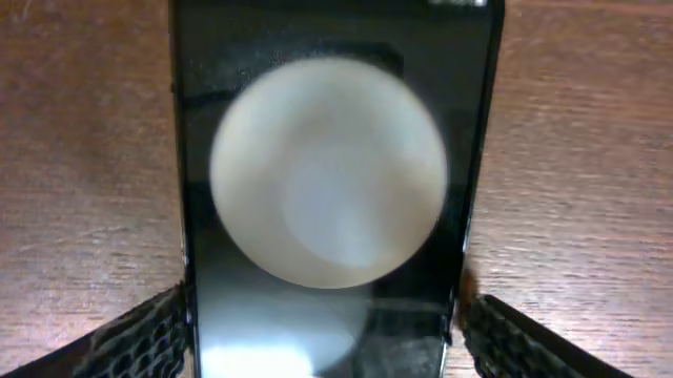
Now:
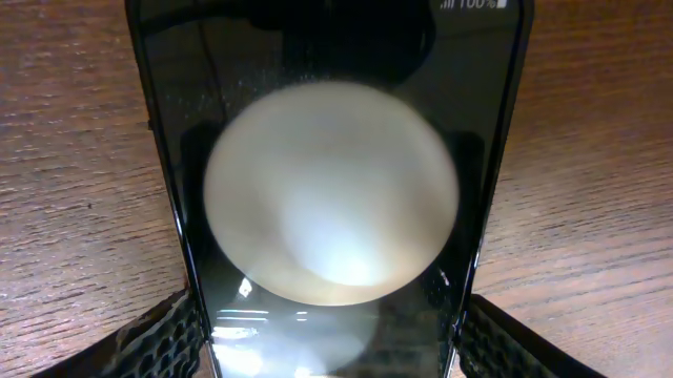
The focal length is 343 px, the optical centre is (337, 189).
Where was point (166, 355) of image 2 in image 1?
on the gripper
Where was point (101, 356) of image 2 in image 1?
on the gripper
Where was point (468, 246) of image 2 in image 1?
on the gripper
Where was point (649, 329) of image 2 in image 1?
out of view
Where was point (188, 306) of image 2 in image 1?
on the gripper
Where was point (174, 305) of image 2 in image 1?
on the gripper
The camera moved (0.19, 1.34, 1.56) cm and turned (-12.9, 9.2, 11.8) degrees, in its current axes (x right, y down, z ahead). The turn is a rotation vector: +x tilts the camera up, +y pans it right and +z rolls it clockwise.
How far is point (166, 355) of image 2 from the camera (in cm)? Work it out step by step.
Same point in image 1: it moves with the camera, so can't triangulate
Estimated depth ~ 7.4 cm
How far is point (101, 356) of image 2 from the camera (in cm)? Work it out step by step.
Same point in image 1: it moves with the camera, so can't triangulate
Estimated depth ~ 5.9 cm
